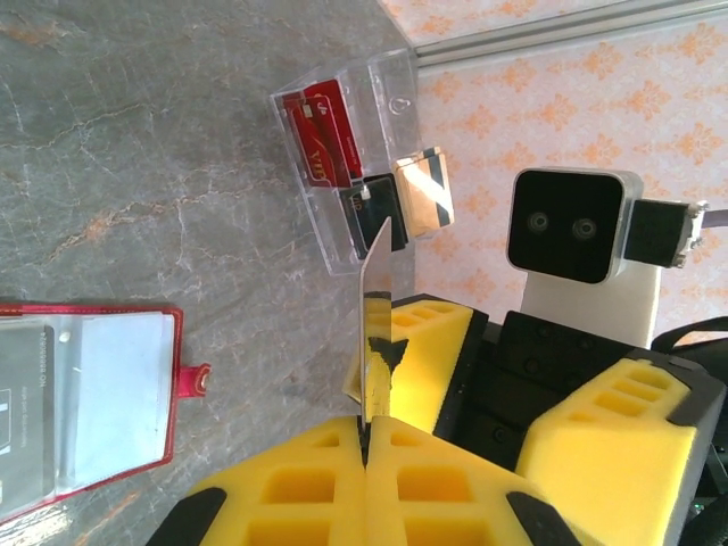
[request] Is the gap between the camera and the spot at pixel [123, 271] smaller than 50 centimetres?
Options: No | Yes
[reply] Yes
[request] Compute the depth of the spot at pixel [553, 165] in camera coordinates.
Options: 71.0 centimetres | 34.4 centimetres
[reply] 71.0 centimetres
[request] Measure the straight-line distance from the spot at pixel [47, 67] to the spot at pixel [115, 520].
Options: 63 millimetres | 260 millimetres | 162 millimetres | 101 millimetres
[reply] 260 millimetres
